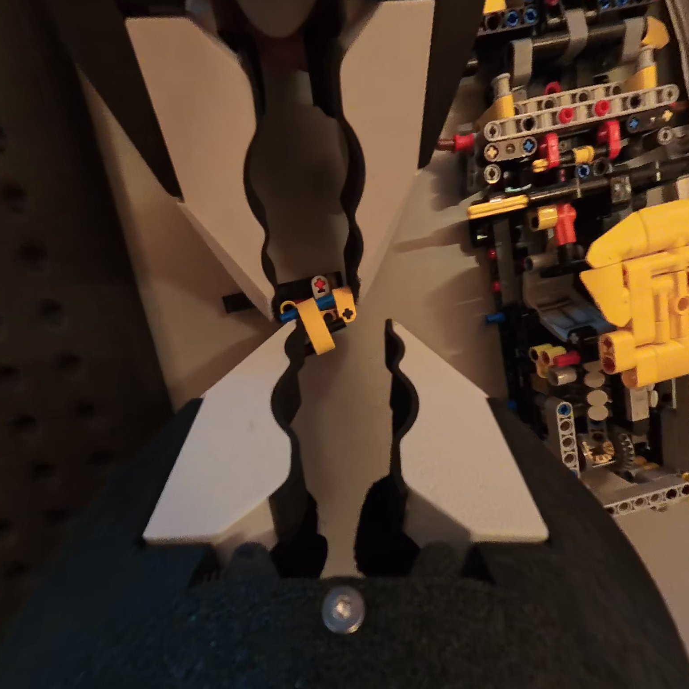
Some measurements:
What's the camera depth reading for the spot at x=312, y=245 (metres)?
~0.174 meters.
I'm wondering how far the spot at x=513, y=296 is from the spot at x=98, y=541. Report lengths in metres.
~0.182 meters.
Check: the spot at x=342, y=80 nearer than 0.07 meters to camera? Write 1 for yes and 0 for no.
0
What's the camera depth reading for the spot at x=150, y=462 (metres)?
~0.075 meters.
If I'm looking through this camera, how far away is the spot at x=513, y=296 (metres)?
~0.178 meters.
How far does the spot at x=98, y=541 lie from the point of view of this shot (metres)?
~0.061 meters.
Estimate the true distance between the spot at x=354, y=196 and the spot at x=312, y=245. Report lengths in metres.
~0.055 meters.
